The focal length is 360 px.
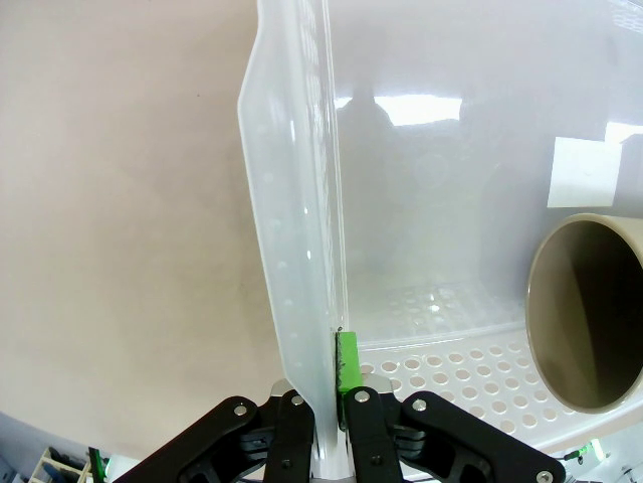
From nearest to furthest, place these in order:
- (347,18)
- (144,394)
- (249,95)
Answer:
(249,95) < (347,18) < (144,394)

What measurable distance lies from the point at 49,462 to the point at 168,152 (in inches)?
150.73

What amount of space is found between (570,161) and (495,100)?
0.181 ft

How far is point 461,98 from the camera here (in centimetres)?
14.2

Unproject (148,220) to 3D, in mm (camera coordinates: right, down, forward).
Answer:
(-89, -13, 172)

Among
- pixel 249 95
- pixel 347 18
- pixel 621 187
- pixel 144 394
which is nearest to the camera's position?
pixel 249 95

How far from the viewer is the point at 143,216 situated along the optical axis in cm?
17.1

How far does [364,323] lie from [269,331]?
2.10 inches

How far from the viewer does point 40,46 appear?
0.13m

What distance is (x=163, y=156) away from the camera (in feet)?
0.51

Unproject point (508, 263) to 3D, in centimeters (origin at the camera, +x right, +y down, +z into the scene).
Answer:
(10.3, 0.9, 18.1)

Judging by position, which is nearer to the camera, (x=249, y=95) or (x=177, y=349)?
(x=249, y=95)

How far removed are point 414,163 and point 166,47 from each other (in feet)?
0.40

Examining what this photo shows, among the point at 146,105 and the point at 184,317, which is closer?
the point at 146,105

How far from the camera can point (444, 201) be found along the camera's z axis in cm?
16.5

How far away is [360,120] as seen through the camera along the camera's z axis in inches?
5.91

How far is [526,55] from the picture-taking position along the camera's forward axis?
12.9 cm

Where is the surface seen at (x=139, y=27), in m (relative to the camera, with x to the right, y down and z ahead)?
(-0.082, -0.098, 0.128)

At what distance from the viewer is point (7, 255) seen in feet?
0.61

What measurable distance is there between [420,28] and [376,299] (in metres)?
0.14

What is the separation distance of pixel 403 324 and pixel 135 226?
154 millimetres

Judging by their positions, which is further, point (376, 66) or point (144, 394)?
point (144, 394)

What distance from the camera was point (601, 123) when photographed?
0.14m
